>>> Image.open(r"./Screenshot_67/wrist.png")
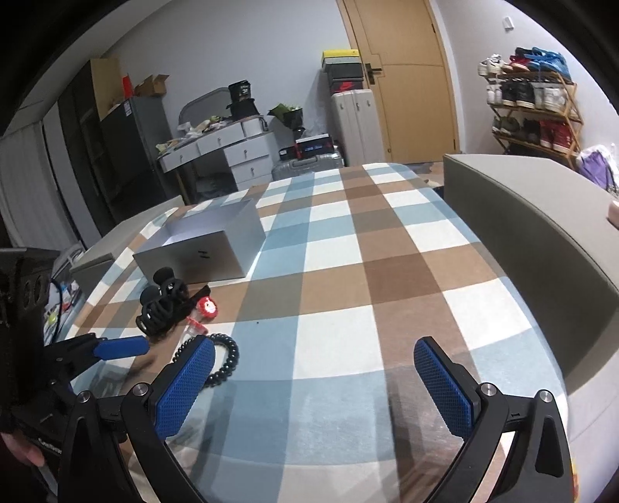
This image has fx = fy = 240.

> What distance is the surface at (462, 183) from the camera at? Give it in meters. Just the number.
0.340
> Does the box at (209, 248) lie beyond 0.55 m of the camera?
Nope.
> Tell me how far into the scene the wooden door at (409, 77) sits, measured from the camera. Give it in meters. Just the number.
1.529
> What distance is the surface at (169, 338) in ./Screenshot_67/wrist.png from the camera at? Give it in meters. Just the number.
0.216
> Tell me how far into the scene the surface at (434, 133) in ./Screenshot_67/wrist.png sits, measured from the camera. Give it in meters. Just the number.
1.835
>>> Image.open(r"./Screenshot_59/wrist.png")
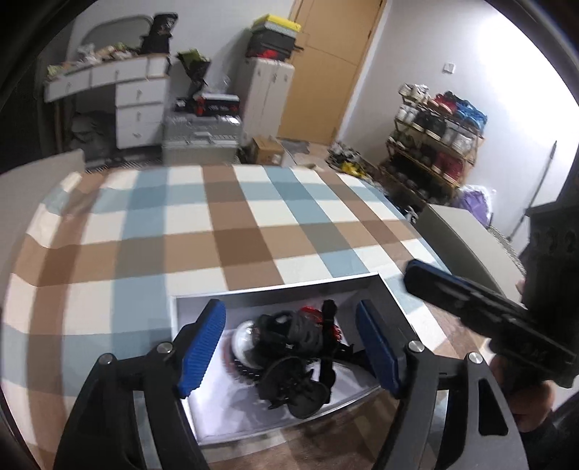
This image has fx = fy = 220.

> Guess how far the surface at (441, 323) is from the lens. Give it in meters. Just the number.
0.261
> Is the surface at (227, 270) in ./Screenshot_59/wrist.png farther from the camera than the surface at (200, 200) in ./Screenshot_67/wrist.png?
Nope.
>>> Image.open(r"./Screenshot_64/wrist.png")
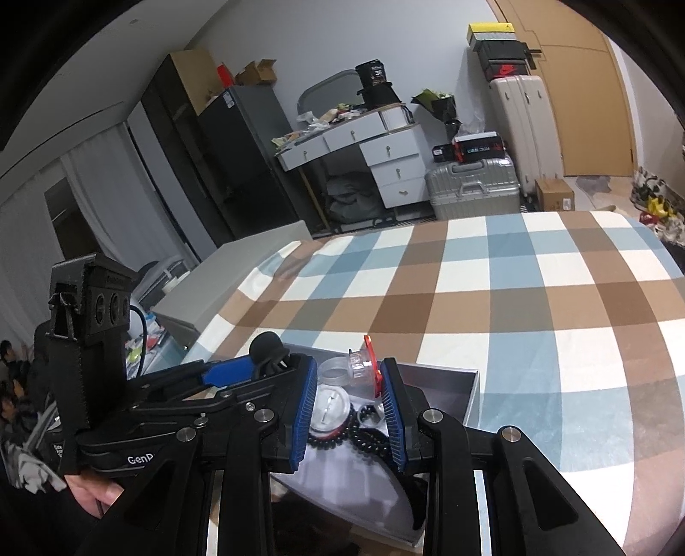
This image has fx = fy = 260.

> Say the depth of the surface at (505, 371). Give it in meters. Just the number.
0.179
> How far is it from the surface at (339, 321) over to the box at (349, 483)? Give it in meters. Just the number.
0.195
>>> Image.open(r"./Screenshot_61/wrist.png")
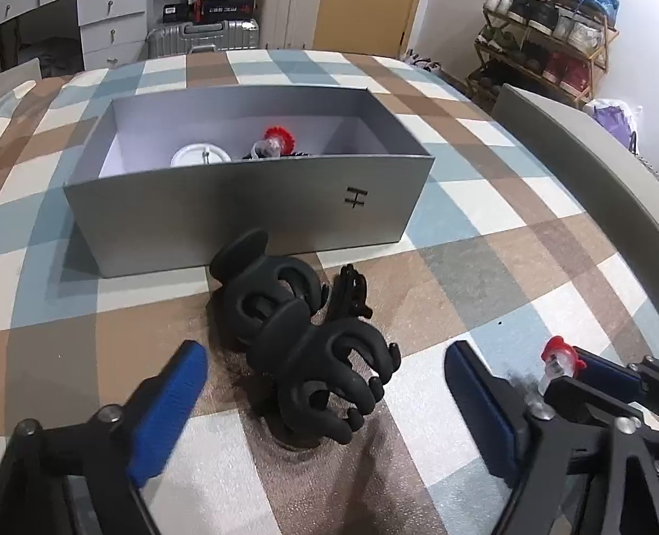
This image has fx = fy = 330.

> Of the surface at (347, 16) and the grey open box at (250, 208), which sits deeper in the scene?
surface at (347, 16)
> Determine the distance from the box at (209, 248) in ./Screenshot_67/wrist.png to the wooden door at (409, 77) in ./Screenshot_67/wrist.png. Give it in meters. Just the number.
2.350
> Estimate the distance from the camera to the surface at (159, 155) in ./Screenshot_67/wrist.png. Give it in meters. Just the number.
1.604
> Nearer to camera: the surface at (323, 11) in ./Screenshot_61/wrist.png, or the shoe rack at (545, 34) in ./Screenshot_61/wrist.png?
shoe rack at (545, 34) in ./Screenshot_61/wrist.png
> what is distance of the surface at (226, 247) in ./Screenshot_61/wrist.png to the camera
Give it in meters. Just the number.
0.127
